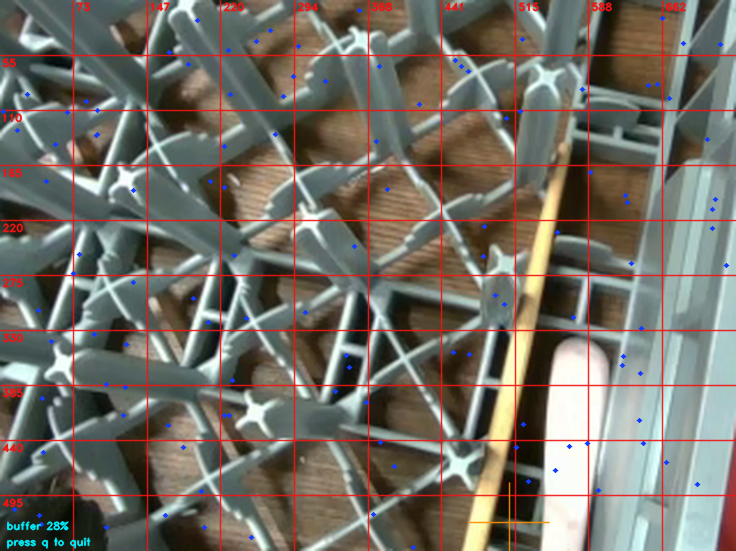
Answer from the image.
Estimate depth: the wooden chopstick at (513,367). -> 24.5 centimeters
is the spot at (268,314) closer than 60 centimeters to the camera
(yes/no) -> yes
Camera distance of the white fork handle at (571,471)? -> 24.7 centimeters
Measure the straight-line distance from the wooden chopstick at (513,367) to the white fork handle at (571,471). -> 4.1 centimeters
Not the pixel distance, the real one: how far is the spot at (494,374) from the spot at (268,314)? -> 8.3 centimeters
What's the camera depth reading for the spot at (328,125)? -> 30.4 centimeters
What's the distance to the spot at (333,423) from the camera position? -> 26.6 centimeters
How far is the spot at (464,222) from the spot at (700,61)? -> 11.0 centimeters
